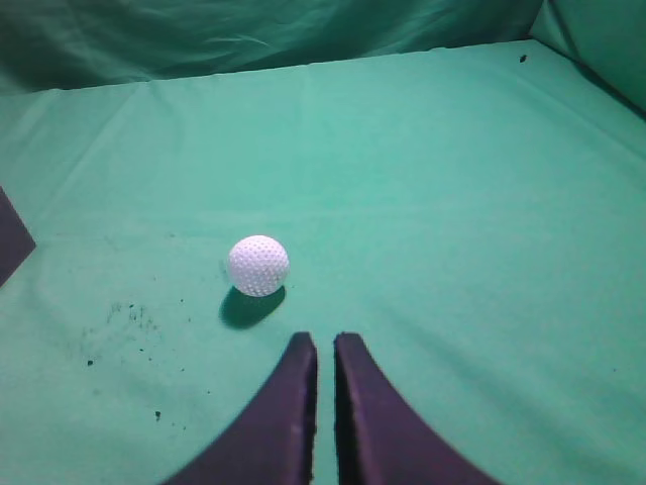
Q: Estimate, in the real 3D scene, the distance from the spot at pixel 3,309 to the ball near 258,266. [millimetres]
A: 193 millimetres
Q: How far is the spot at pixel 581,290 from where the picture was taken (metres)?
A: 0.301 metres
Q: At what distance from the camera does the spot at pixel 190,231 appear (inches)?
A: 15.6 inches
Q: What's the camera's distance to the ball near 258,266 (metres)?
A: 0.307 metres
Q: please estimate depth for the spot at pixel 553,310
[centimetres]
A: 29.2 centimetres
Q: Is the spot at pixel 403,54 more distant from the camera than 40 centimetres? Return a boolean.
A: true
